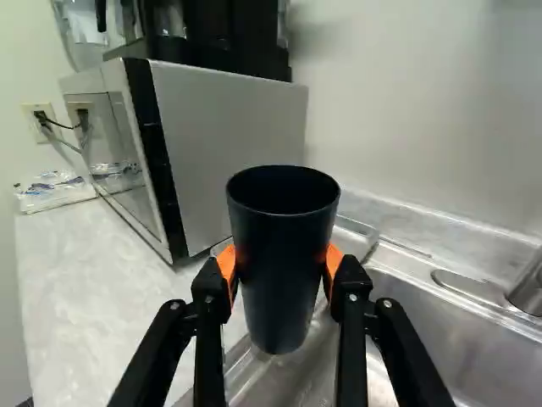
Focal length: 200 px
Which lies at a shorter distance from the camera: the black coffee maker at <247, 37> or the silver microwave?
The silver microwave
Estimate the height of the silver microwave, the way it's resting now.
Approximately 309 mm
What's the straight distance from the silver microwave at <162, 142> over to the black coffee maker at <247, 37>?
Approximately 244 mm
